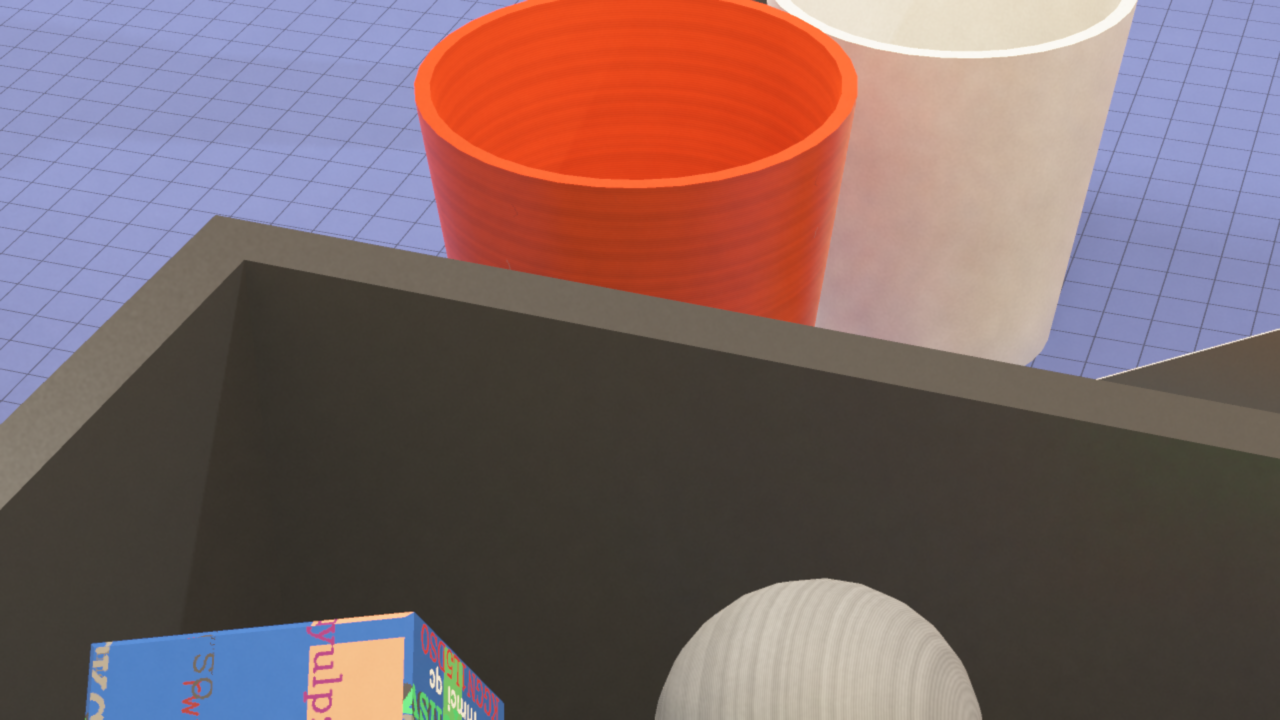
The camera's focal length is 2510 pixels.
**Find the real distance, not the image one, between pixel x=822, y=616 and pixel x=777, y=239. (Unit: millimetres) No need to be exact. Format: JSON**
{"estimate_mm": 161}

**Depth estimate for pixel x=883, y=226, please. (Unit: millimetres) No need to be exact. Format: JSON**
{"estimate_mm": 550}

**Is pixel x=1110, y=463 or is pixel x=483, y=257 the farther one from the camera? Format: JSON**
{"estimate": "pixel x=483, y=257"}

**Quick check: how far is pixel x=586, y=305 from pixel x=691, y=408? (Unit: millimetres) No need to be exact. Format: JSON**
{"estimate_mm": 22}

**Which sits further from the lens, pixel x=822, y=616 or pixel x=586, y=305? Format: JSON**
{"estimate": "pixel x=586, y=305"}

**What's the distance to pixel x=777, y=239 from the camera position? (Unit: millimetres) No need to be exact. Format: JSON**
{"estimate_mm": 466}

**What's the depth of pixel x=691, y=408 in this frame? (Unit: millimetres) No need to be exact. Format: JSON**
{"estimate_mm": 376}

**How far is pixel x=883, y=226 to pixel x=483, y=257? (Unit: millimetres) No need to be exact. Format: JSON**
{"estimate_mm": 114}

